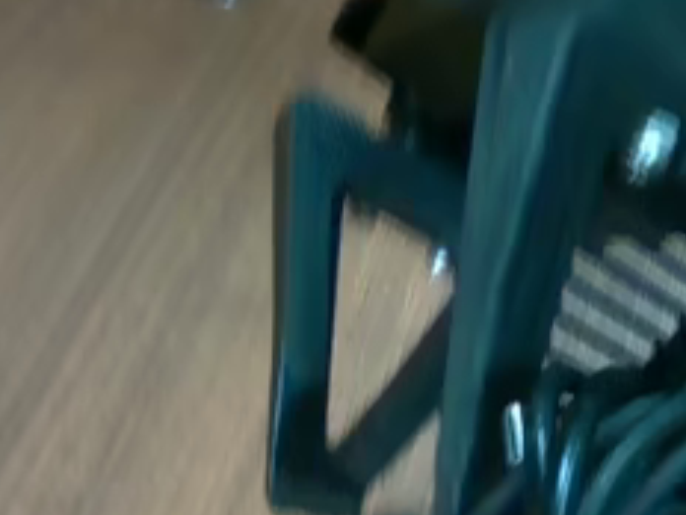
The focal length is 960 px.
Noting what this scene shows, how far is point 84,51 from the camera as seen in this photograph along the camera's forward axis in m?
0.573

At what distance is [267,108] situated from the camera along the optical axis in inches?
20.58

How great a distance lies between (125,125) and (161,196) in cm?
5.7

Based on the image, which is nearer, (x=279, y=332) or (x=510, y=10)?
(x=510, y=10)

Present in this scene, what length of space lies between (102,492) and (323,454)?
0.811 ft

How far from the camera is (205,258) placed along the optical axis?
0.468m

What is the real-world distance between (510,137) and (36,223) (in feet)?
1.359

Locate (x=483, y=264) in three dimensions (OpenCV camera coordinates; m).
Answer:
(0.018, 0.001, 0.120)

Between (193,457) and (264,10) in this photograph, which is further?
(264,10)

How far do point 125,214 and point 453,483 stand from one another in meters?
0.393

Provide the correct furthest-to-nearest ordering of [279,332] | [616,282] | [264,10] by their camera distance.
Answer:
[264,10]
[279,332]
[616,282]

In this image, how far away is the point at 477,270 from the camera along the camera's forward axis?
0.396 ft

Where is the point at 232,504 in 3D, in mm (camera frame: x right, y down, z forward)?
(-41, 96, 391)

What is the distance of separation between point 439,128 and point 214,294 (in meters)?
0.286

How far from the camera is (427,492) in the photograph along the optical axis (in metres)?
0.376

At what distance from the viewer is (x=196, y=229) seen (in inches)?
18.87

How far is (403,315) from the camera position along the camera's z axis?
1.407 ft

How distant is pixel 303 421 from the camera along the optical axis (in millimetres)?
179

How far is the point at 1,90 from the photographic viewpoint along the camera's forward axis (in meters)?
0.562

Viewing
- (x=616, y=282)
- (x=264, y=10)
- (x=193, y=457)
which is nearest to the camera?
(x=616, y=282)

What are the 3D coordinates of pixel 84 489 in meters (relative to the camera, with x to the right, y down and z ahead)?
(-0.098, 0.092, 0.408)

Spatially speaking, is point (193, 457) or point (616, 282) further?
point (193, 457)

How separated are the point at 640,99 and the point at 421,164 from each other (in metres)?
0.075
